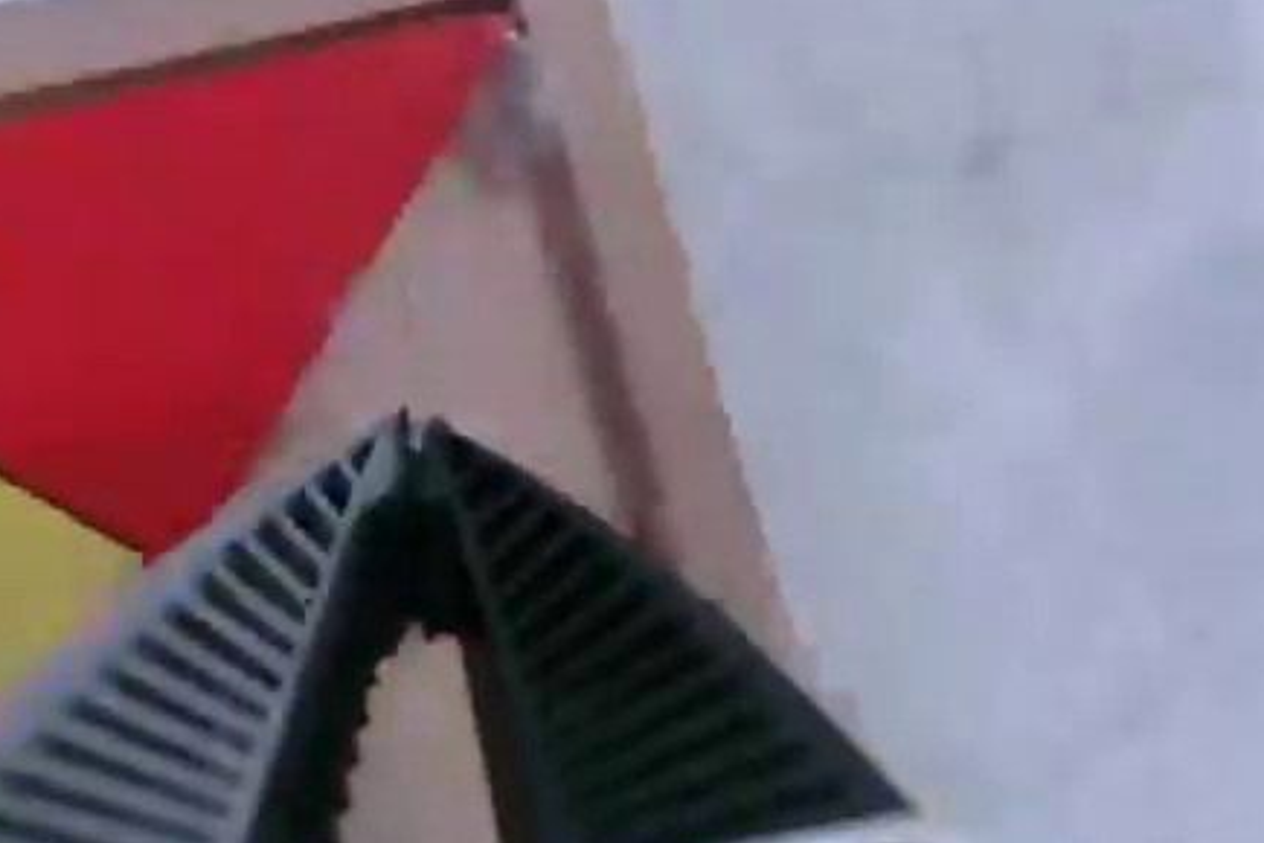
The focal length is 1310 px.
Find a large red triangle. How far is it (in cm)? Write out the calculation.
Position in the image: (88, 257)
Opposite edges: (43, 104), (144, 549)
Span in pixels = √((144 − 43)² + (549 − 104)²) = 456 px
Actual span ≈ 4.8 cm
Depth = focal length × actual span ÷ span in pixels = 1310 × 4.8 ÷ 456 = 13.8 cm
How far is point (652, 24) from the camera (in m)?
0.155
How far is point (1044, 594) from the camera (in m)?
0.151
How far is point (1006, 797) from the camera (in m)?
0.148
